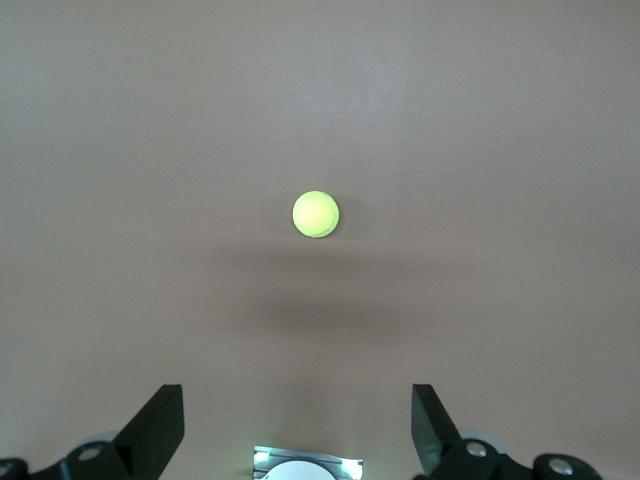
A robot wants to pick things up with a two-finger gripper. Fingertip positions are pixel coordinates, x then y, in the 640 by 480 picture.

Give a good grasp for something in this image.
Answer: [[290, 199], [342, 227]]

